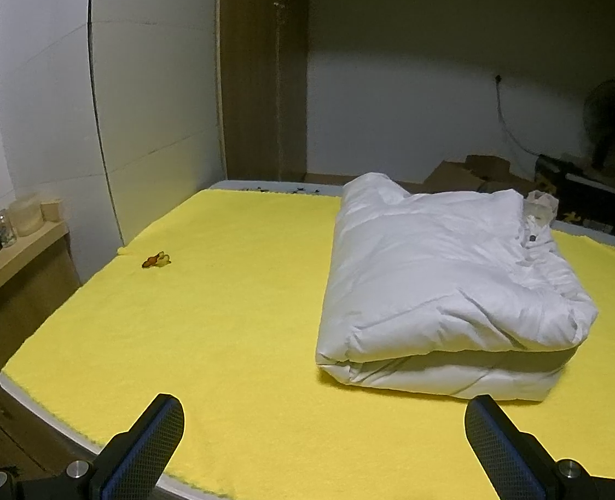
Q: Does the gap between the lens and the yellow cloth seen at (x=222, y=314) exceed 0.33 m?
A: yes
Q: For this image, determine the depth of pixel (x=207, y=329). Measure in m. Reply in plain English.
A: Measured from the camera, pixel (x=207, y=329) is 0.407 m away.
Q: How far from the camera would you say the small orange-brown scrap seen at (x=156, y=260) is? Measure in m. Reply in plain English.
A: The z-distance from the camera to the small orange-brown scrap seen at (x=156, y=260) is 0.566 m.
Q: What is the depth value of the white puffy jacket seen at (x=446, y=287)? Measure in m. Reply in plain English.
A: The scene depth at the white puffy jacket seen at (x=446, y=287) is 0.247 m.
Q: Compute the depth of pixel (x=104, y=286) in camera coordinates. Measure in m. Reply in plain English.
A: The distance between the lens and pixel (x=104, y=286) is 0.505 m.
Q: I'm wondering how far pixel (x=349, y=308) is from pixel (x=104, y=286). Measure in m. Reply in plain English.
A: Taking depth into account, pixel (x=104, y=286) and pixel (x=349, y=308) are 0.443 m apart.
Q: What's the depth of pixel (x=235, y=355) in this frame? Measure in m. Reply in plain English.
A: The depth of pixel (x=235, y=355) is 0.366 m.
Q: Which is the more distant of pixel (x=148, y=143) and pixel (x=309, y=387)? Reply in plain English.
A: Of pixel (x=148, y=143) and pixel (x=309, y=387), the one with the larger depth is pixel (x=148, y=143).
